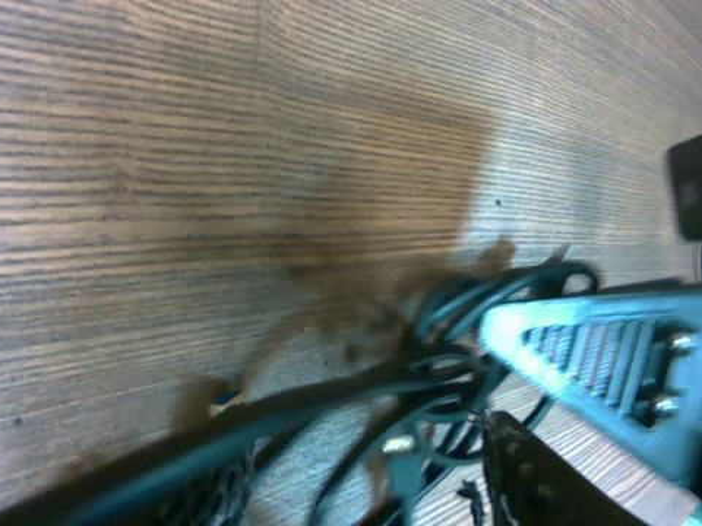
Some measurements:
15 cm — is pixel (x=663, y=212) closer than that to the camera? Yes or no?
no

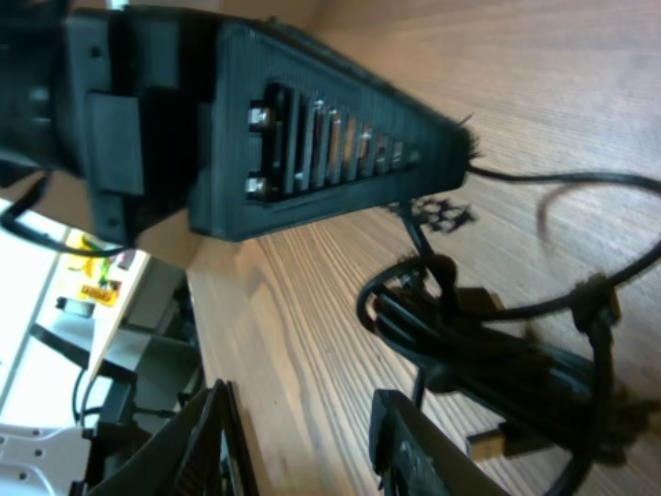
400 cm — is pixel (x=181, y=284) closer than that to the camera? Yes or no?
yes

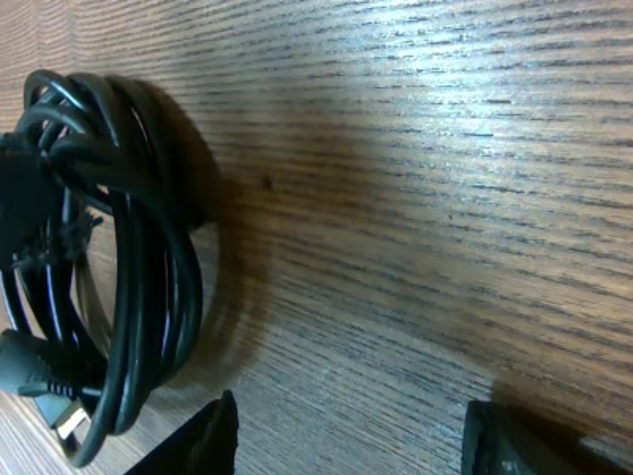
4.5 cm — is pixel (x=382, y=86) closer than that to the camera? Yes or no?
no

